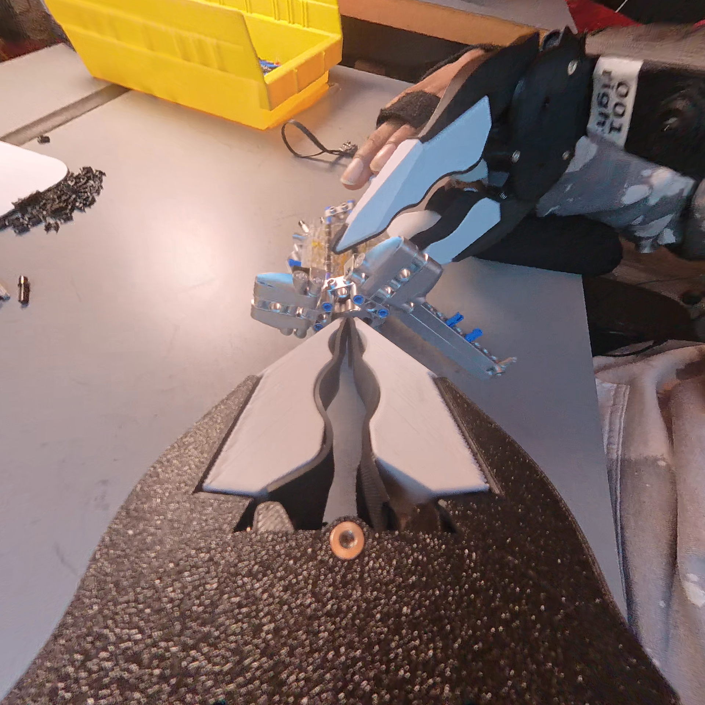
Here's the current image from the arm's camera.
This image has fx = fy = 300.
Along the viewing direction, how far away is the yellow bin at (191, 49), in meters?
Roughly 0.318 meters from the viewpoint.
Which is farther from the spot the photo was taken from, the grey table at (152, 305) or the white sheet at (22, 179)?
The white sheet, I'd say.
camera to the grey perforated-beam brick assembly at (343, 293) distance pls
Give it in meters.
Maybe 0.143 meters.
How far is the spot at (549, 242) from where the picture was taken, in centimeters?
27.8 centimeters from the camera.
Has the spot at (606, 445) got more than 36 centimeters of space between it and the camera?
Nope.
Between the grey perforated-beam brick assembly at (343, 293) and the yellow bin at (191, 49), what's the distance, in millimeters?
Close to 383 millimeters.
